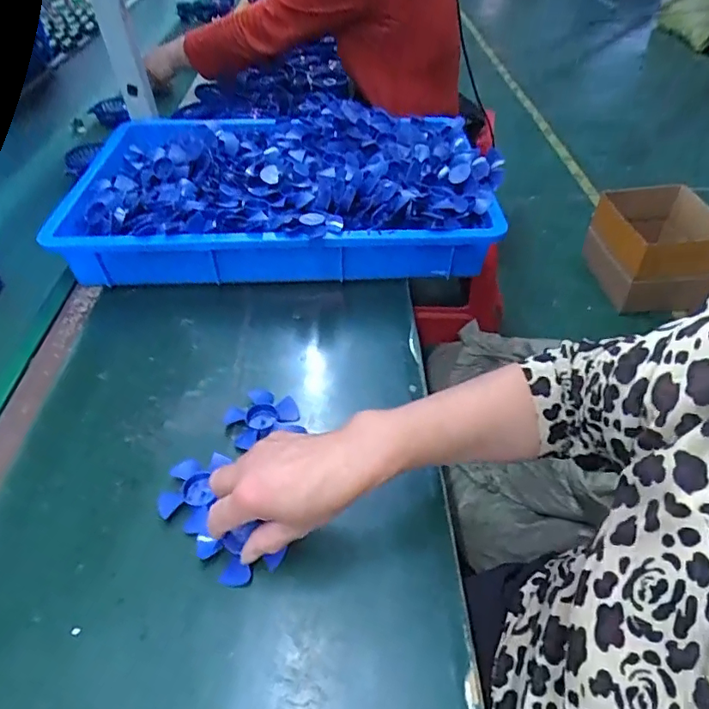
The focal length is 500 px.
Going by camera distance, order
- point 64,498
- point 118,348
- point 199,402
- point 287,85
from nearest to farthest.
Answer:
point 64,498
point 199,402
point 118,348
point 287,85

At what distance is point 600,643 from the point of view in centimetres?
25.5

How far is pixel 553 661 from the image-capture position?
14.53 inches

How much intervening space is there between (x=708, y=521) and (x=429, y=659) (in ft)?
0.709

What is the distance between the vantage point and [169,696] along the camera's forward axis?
0.346 m

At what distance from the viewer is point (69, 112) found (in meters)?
1.067

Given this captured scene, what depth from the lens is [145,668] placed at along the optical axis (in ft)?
1.172

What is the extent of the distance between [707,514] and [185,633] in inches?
13.59

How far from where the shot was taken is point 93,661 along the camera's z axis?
36.0 centimetres

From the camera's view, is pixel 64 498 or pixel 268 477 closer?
pixel 268 477

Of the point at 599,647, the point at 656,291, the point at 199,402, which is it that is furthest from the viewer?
the point at 656,291

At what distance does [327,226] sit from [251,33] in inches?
23.48

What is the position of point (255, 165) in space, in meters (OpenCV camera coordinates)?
(-0.134, -0.257, 0.683)

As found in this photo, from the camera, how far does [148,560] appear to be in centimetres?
40.4

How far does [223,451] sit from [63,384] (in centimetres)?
20.1

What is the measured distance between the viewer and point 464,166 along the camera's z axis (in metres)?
0.684

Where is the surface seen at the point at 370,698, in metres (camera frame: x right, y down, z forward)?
(0.011, 0.232, 0.340)

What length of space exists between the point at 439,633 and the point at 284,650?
0.113 m

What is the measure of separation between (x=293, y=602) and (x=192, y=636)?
7.6cm

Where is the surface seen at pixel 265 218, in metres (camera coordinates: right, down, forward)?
(-0.110, -0.168, 0.622)

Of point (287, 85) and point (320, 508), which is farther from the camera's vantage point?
point (287, 85)

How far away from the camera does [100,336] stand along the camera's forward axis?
592 millimetres

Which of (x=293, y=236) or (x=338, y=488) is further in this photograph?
(x=293, y=236)
